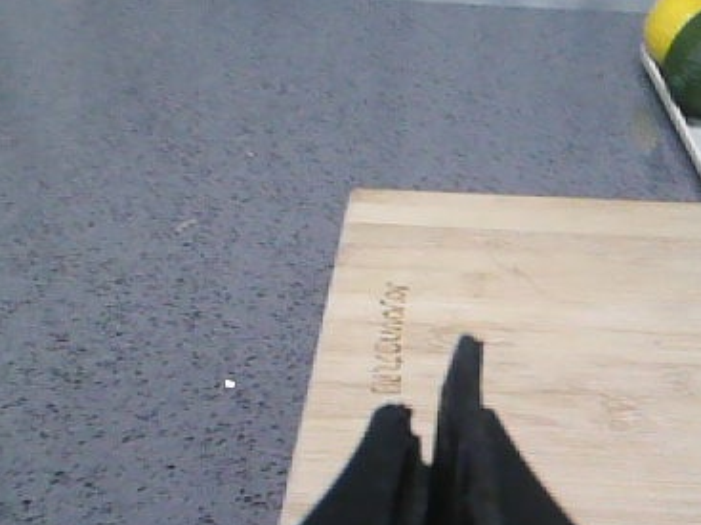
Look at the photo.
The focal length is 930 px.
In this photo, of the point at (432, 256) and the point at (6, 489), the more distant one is the point at (432, 256).
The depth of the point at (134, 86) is 610 mm.
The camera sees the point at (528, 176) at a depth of 497 mm.
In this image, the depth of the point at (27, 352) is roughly 368 mm.
